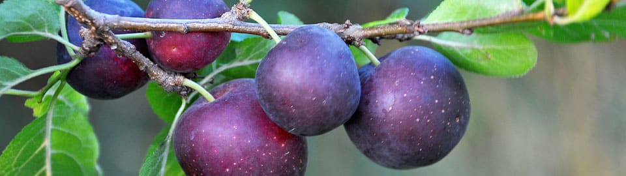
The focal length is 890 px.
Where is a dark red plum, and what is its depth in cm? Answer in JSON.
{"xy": [410, 109], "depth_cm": 26.3}
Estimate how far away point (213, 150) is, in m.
0.263
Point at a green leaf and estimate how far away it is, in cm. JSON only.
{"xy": [488, 52], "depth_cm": 27.9}
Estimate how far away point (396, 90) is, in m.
0.264
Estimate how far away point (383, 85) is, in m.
0.266
